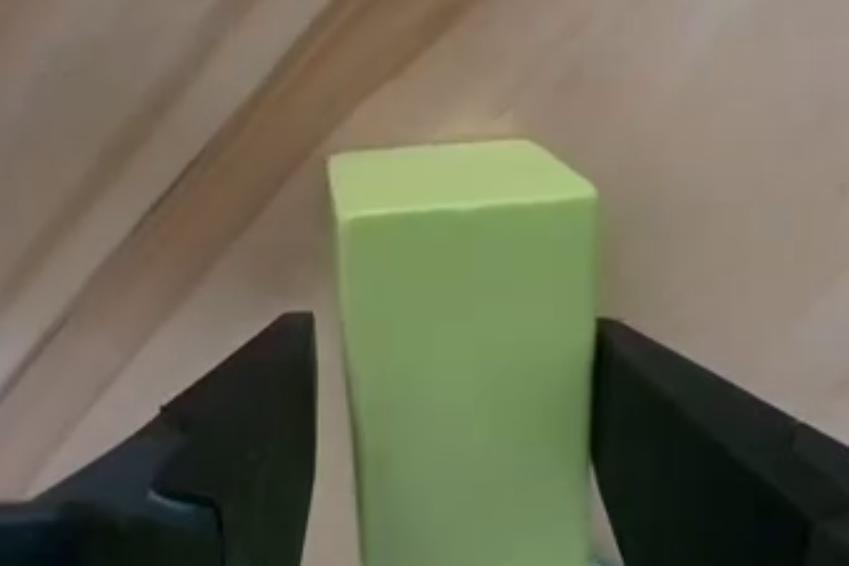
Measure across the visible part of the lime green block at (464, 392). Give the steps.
Physical size ≈ 2.8 cm
Edges: (352, 402), (589, 383)
Size in pixels = √((589 − 352)² + (402 − 383)²) = 238 px
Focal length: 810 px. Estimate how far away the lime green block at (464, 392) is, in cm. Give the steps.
Depth = focal length × physical size ÷ size in pixels = 810 × 2.8 ÷ 238 = 9.5 cm
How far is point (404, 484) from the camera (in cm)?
9.9
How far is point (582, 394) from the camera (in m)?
0.10
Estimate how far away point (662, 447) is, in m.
0.08
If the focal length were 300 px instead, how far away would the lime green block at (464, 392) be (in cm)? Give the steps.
Depth = focal length × physical size ÷ size in pixels = 300 × 2.8 ÷ 238 = 3.5 cm
